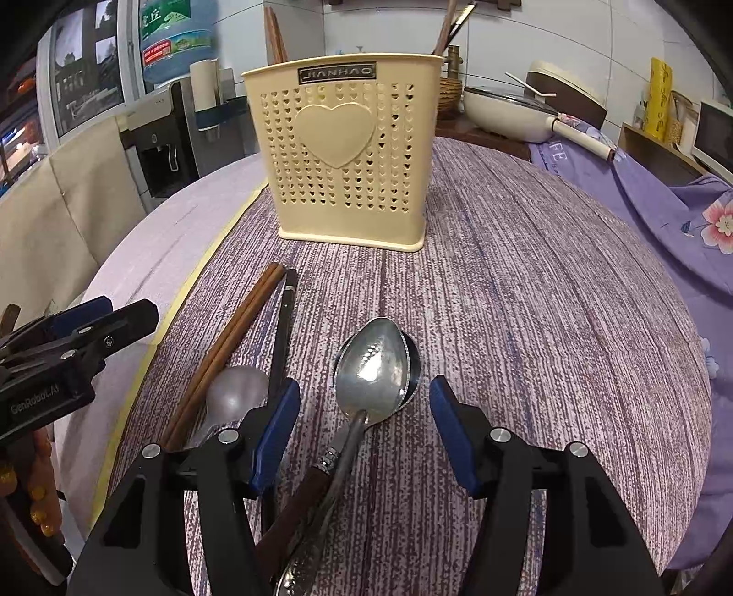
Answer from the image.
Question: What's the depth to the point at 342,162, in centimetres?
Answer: It's roughly 18.2 centimetres from the lens.

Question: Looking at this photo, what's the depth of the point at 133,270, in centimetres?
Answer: 23.4 centimetres or so.

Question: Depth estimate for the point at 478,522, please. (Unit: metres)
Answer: 0.095 metres, roughly.

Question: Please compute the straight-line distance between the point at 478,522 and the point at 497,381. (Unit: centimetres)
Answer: The distance is about 8.1 centimetres.

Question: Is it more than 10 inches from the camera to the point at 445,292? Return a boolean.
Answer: false

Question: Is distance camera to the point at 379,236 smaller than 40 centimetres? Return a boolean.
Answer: true

